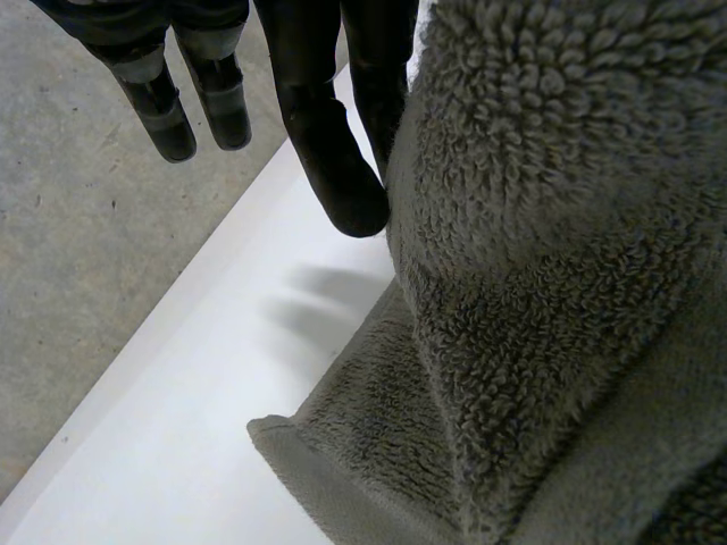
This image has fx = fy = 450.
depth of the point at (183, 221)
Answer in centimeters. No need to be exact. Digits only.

51

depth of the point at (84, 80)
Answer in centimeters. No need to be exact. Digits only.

45

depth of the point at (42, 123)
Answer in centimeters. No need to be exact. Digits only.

43

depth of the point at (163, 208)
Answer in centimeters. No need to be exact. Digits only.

50

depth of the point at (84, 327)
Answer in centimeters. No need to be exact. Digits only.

47

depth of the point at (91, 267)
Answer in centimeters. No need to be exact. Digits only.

47

